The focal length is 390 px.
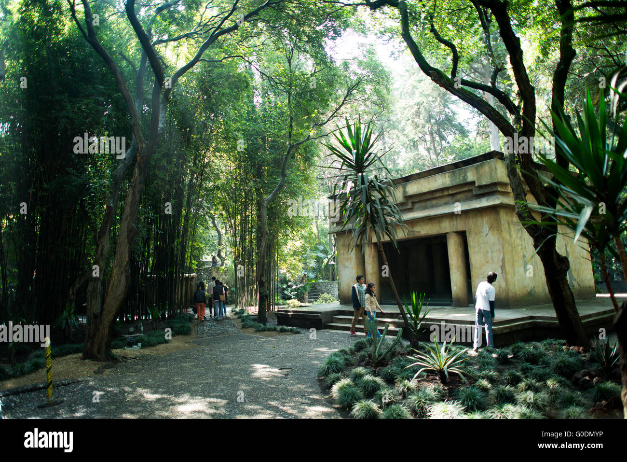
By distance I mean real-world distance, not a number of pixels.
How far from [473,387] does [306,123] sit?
9679 mm

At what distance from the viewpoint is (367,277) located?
11.7 meters

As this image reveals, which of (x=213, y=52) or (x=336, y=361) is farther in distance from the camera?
(x=213, y=52)

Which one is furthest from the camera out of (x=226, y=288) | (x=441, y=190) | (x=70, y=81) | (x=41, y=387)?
(x=226, y=288)

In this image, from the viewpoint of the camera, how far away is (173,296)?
39.7ft

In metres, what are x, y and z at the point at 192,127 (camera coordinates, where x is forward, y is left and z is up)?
(10.67, 3.33, 2.84)

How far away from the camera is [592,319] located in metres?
7.01

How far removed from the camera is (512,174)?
19.3ft

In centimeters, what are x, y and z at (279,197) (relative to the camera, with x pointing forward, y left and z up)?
(1402, 121, 122)

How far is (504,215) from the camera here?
356 inches

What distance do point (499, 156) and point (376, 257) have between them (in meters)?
4.49

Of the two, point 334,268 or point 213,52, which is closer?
point 213,52

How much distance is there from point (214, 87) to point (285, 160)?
2784 mm

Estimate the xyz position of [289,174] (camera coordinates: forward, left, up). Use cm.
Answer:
(1359, 84, 200)

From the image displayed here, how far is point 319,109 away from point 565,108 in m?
7.92

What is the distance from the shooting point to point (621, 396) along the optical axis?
3.00m

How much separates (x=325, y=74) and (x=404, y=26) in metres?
6.69

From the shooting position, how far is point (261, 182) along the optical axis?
13.1 metres

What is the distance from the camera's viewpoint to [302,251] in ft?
60.1

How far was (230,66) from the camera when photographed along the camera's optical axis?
394 inches

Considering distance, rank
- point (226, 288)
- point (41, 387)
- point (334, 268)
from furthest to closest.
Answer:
point (334, 268), point (226, 288), point (41, 387)

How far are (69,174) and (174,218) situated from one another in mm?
3231

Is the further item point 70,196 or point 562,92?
point 70,196
